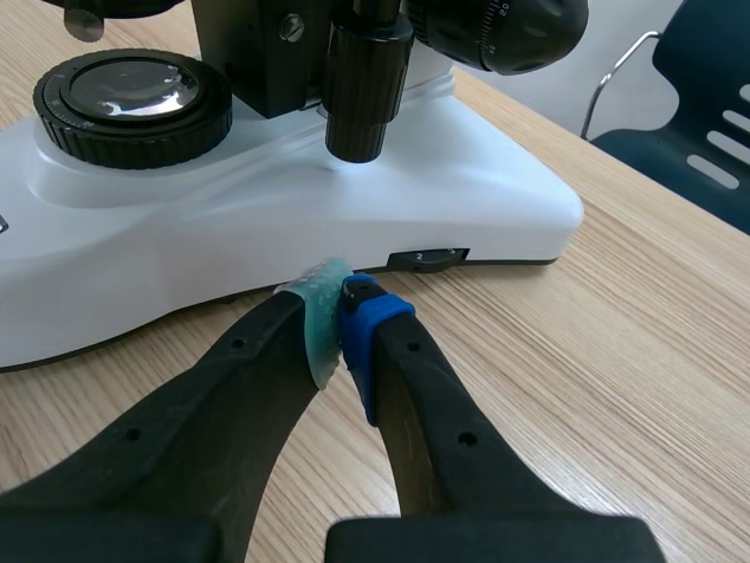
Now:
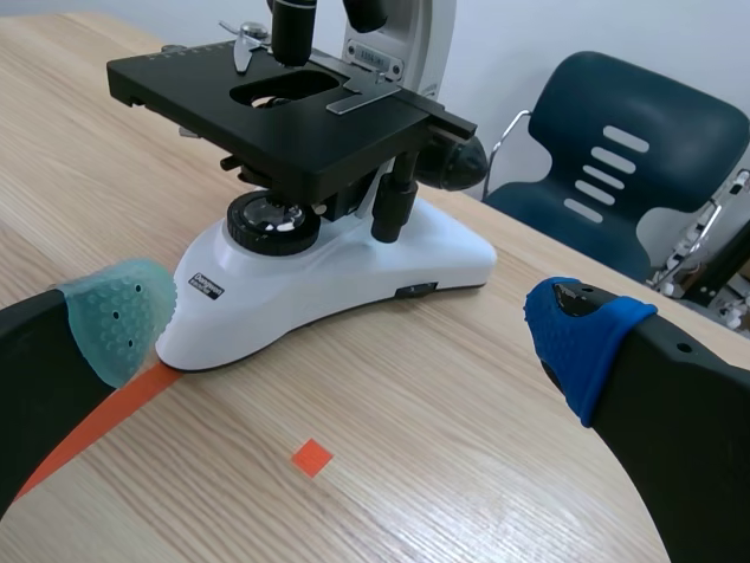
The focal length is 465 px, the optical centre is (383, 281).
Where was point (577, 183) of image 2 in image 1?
[711, 135]
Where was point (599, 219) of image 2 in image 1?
[733, 184]
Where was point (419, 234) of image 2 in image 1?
[441, 160]
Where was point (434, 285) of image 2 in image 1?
[462, 254]
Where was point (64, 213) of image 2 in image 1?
out of view
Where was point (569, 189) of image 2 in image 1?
[697, 143]
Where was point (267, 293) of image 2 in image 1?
[88, 240]
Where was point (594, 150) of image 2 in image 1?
[744, 90]
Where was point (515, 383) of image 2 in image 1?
[583, 453]
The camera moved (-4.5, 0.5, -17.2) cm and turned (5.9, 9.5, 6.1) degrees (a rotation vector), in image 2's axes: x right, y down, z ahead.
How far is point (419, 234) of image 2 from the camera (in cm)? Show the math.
Match in image 1: (441, 160)
Lens distortion: small
With the camera's turn undone = (441, 160) rotated by (-5.9, -9.5, -6.1) degrees = (353, 209)
Parallax in x = 353 - 419 = -66 px
Pixels from centre = 353 - 383 = -30 px
Depth = (focal length × move right - pixels from centre × move ahead) / parallax = (465 × (-4.5) - (-30) × (-17.2)) / (-66) = (-2092.5 - 516) / (-66) = -2608.5 / (-66) = 39.5 cm
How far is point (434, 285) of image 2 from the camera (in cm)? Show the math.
Match in image 1: (462, 254)
Lens distortion: small
With the camera's turn undone = (462, 254) rotated by (-5.9, -9.5, -6.1) degrees = (383, 298)
Parallax in x = 383 - 434 = -51 px
Pixels from centre = 383 - 383 = 0 px
Depth = (focal length × move right - pixels from centre × move ahead) / parallax = (465 × (-4.5) - 0 × (-17.2)) / (-51) = (-2092.5 - 0) / (-51) = -2092.5 / (-51) = 41.0 cm
